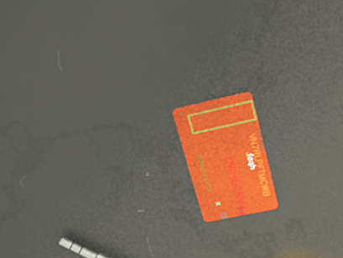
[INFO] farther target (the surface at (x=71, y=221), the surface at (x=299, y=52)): the surface at (x=71, y=221)
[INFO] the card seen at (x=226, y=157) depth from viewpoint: 291 mm
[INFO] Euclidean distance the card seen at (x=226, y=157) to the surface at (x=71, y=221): 127 mm
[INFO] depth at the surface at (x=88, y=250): 325 mm
